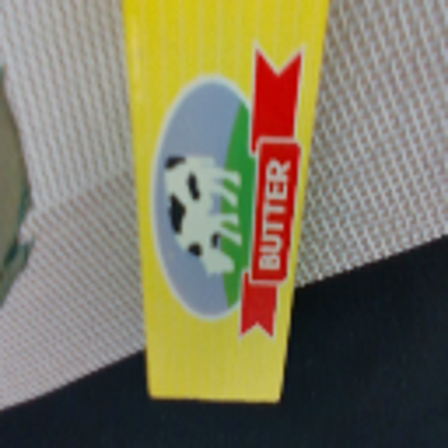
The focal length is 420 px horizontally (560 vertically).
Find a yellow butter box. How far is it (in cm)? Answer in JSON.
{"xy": [225, 92], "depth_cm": 8.6}
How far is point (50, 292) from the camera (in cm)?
13.8
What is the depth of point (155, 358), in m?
0.115
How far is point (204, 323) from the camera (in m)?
0.110
